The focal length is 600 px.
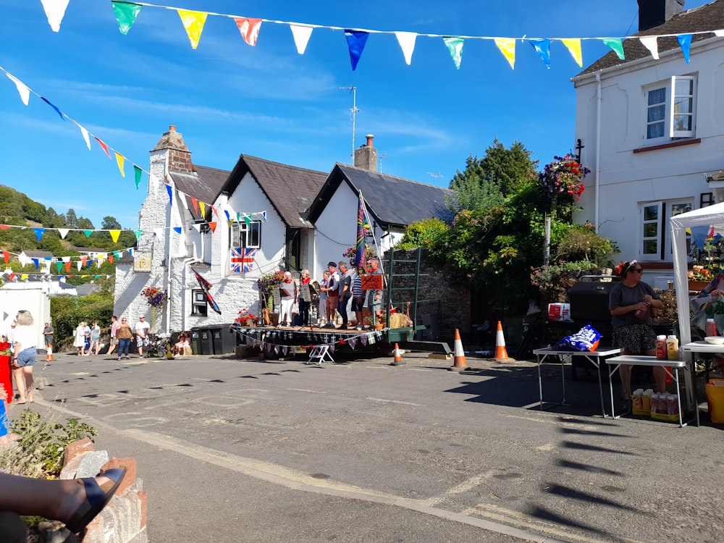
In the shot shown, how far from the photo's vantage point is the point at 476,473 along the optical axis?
531cm

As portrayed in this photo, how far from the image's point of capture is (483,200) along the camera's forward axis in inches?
842

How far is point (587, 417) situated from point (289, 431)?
3.60 meters

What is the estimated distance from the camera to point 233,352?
21.5m

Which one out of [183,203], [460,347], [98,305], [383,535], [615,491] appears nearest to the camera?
[383,535]

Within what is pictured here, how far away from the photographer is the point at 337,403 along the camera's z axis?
8.92 metres

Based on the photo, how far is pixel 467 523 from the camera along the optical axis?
4.12 m

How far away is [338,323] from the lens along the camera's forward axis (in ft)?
57.1

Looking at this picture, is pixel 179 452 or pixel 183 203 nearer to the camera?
pixel 179 452

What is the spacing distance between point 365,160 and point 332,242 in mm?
5886

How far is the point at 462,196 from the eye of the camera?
2181 centimetres

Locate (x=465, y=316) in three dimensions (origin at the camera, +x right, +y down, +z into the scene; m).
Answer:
(3.24, 1.39, 18.80)

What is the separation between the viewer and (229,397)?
9.98 m

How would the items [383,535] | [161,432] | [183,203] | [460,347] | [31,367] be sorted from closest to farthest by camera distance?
[383,535] → [161,432] → [31,367] → [460,347] → [183,203]

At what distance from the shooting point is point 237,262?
25.3 meters

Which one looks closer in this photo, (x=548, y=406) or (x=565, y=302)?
(x=548, y=406)

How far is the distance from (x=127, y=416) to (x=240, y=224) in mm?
16761

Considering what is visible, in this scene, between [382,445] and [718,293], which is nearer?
[382,445]

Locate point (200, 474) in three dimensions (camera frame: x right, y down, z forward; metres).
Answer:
(-1.50, 1.88, 5.57)

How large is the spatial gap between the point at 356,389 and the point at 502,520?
616 centimetres

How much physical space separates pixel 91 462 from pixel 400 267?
15.4 meters

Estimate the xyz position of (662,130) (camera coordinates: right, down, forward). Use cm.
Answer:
(695, -325, 1391)

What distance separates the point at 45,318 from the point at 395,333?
14600 millimetres
